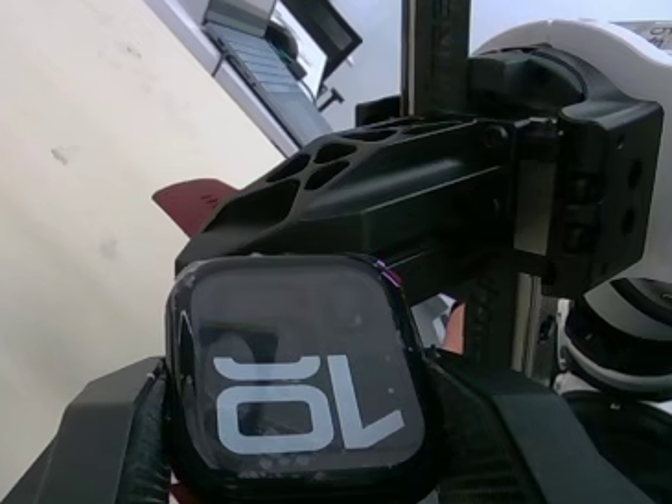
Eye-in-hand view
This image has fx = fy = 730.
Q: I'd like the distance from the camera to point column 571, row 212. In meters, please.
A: I'd say 0.130 meters.
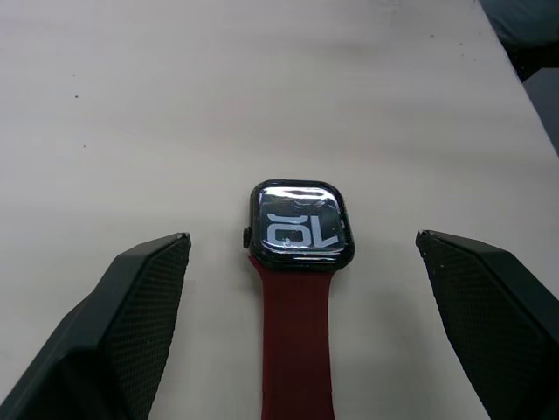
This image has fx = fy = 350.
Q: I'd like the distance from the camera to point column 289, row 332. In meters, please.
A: I'd say 0.100 meters.
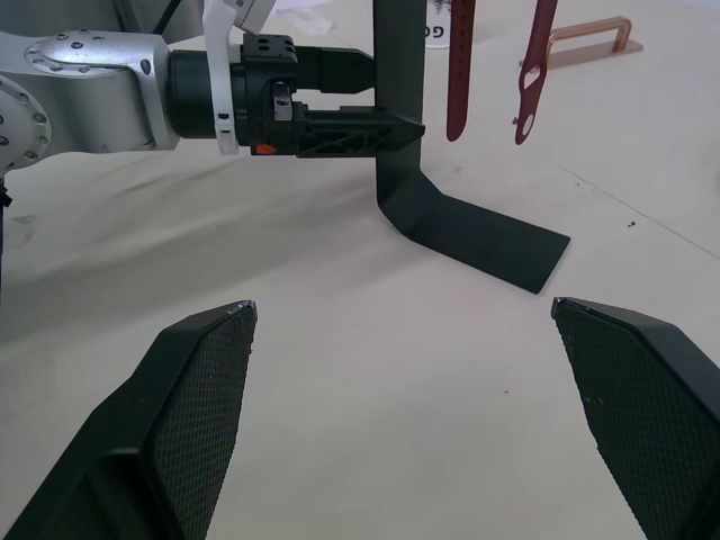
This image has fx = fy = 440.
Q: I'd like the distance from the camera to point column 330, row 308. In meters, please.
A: I'd say 0.260 meters.
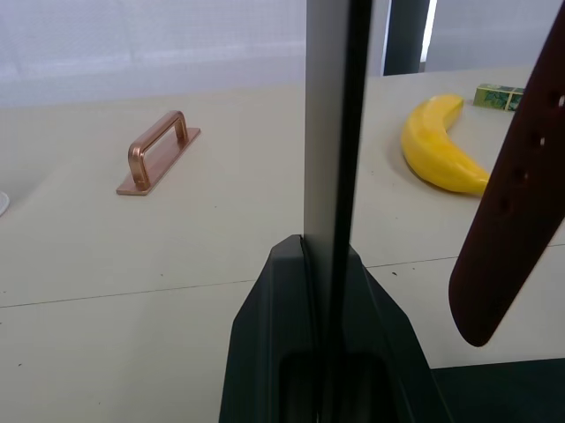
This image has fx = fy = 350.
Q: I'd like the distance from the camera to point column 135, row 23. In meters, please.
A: I'd say 0.600 meters.
